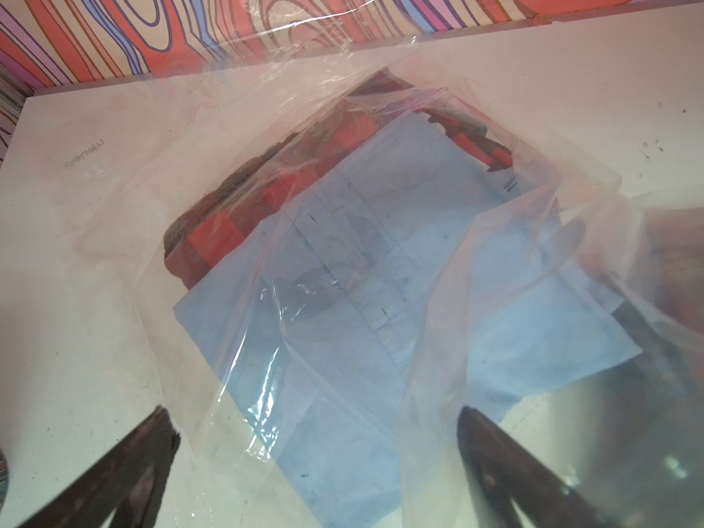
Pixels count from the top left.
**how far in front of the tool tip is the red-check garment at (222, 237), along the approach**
around 17.2 centimeters

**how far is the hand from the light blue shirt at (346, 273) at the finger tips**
around 14.3 centimeters

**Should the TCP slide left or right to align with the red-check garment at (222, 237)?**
left

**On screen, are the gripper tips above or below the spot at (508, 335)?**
below

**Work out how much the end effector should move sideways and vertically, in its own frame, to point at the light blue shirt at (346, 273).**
2.7 centimeters to the right, then 2.5 centimeters down

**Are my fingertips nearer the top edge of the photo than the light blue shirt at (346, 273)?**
no

